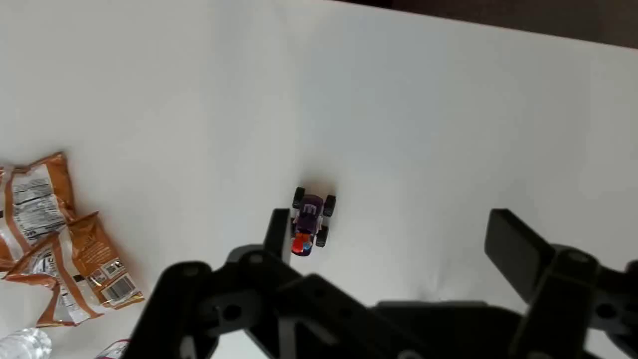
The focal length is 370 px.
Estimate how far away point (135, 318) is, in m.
0.529
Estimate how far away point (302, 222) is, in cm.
42.4
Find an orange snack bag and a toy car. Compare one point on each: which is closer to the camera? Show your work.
Orange snack bag: pixel (72, 263), depth ~ 47.7 cm
Toy car: pixel (309, 223), depth ~ 42.4 cm
Comparison: 42.4 < 47.7
Answer: toy car
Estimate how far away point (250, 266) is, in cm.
11.2
